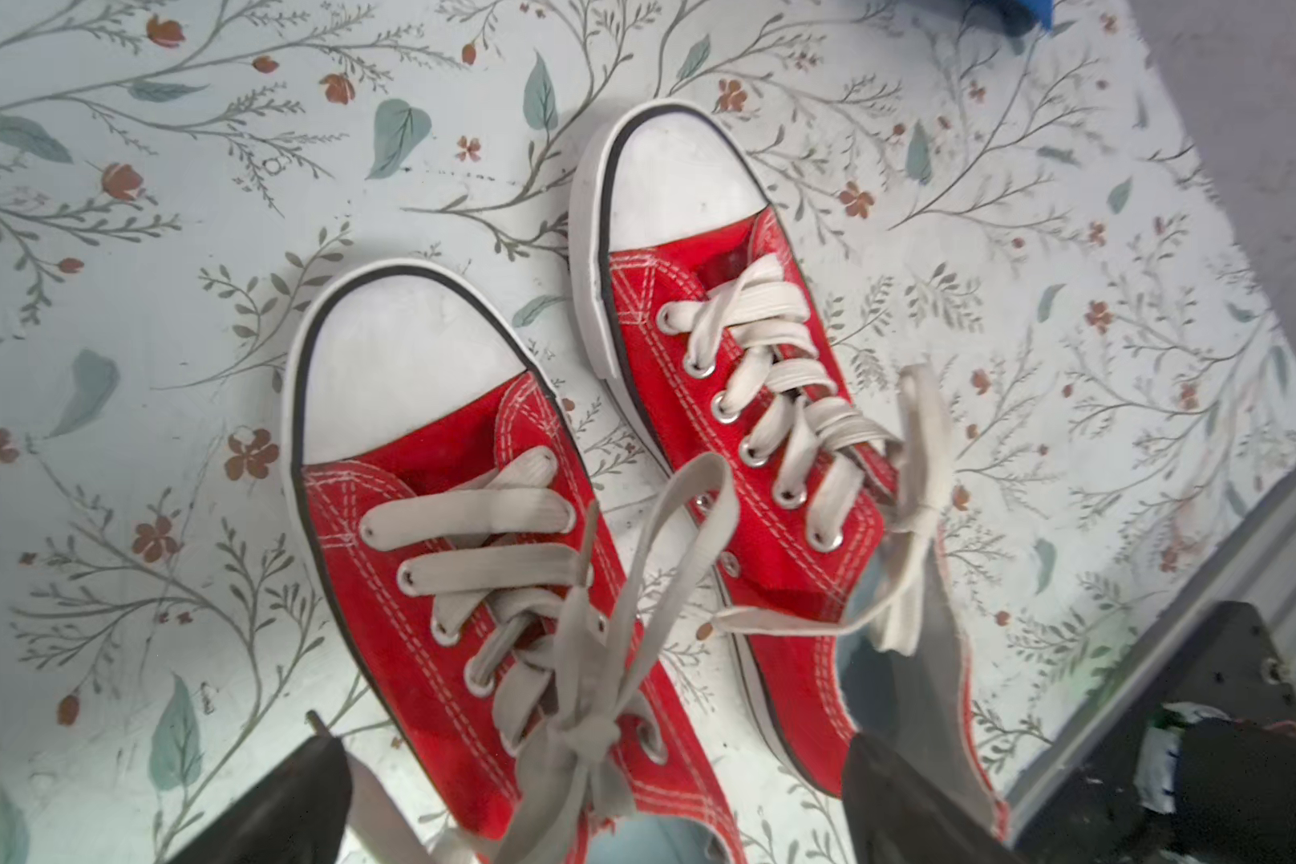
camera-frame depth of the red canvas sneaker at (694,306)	180 millimetres
